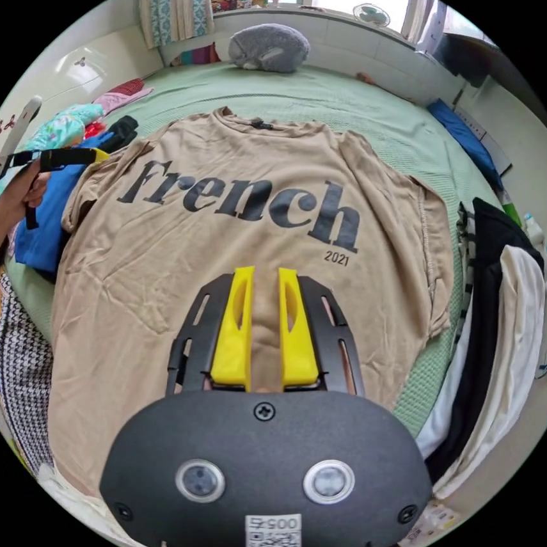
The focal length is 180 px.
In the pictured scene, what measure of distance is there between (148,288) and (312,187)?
0.240 metres

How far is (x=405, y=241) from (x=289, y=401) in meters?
0.220

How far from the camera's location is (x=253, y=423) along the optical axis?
4.0cm

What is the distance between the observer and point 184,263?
18.3 cm

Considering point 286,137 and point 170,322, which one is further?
point 286,137

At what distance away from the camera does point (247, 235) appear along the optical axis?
195 millimetres

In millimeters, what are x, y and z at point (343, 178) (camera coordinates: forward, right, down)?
(225, 102, -137)

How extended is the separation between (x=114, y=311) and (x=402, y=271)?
34.6 centimetres

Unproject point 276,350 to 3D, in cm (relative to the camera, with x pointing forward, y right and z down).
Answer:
(15.4, 0.3, 7.0)

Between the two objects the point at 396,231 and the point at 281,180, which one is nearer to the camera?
the point at 396,231

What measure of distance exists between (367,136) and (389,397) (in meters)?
0.456

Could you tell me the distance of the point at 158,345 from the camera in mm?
152

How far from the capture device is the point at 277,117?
0.953 feet

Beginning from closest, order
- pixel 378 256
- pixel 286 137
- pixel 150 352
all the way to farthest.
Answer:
pixel 150 352
pixel 378 256
pixel 286 137

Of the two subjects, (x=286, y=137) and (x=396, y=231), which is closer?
(x=396, y=231)

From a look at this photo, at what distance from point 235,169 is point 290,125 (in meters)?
0.174

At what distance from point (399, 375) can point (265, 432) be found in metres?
0.180

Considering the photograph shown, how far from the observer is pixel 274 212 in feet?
0.670

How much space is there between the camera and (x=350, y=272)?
0.179 m

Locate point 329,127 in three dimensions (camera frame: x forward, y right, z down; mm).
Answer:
(286, 118, -301)

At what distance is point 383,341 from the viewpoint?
0.507ft

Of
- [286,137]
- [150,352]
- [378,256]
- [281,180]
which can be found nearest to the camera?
[150,352]

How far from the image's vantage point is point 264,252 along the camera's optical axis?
18.8 cm
